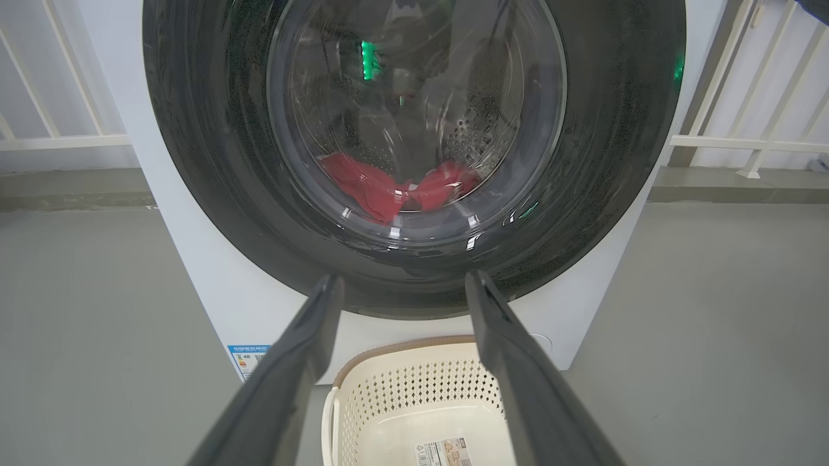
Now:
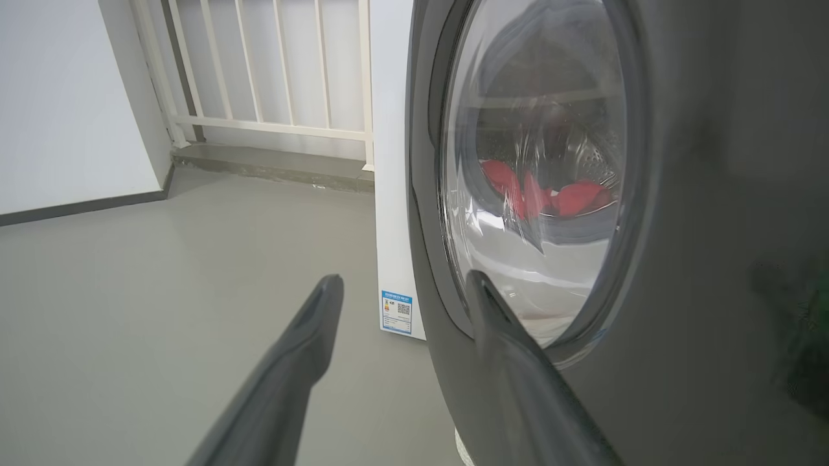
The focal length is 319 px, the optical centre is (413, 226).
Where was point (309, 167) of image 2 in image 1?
[139, 185]
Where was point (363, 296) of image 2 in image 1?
[220, 346]
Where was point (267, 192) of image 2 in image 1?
[85, 228]
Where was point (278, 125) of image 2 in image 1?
[82, 138]
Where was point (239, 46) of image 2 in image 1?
[1, 41]
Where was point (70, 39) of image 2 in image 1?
out of view
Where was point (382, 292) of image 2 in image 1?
[229, 348]
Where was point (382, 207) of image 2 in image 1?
[185, 245]
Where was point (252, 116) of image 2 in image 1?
[43, 132]
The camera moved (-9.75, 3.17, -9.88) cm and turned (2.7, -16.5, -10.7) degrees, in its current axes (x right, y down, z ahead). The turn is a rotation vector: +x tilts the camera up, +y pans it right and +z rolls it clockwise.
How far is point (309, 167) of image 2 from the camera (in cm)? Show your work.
Same point in image 1: (139, 185)
Lens distortion: too large to triangulate
Depth: about 128.7 cm
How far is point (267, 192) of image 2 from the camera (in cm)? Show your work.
Same point in image 1: (85, 228)
Lens distortion: too large to triangulate
Depth: about 127.6 cm
